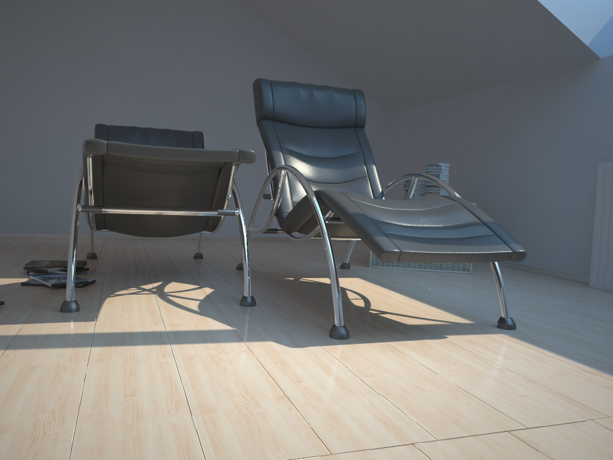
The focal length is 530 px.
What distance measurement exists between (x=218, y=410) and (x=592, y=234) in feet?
10.3

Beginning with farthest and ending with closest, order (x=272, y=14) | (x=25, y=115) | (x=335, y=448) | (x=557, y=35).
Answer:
(x=272, y=14)
(x=25, y=115)
(x=557, y=35)
(x=335, y=448)

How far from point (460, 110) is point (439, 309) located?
9.73 ft

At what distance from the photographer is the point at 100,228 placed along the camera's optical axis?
2.85 m

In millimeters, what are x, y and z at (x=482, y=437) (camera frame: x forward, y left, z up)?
(1186, -393, -464)

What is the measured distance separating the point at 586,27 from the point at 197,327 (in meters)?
3.16

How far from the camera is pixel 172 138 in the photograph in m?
3.72

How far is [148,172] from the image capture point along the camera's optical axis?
2.49 m

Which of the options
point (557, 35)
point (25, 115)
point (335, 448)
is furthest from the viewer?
point (25, 115)

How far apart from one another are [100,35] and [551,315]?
4716mm

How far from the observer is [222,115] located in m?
5.60

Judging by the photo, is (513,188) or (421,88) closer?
(513,188)

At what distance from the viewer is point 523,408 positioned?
4.48ft

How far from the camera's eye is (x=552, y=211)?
3.89 m

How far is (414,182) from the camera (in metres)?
2.95

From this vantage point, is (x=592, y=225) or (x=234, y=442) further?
(x=592, y=225)

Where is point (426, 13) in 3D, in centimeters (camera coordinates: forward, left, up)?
(404, -91, 165)

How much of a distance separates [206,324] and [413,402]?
98 cm

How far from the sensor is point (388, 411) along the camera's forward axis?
1308mm

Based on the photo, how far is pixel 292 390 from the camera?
1.42m

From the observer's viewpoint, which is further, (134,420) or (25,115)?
(25,115)

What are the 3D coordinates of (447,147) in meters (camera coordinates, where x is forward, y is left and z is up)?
(5.16, -1.37, 0.80)

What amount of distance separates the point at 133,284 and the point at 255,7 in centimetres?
366
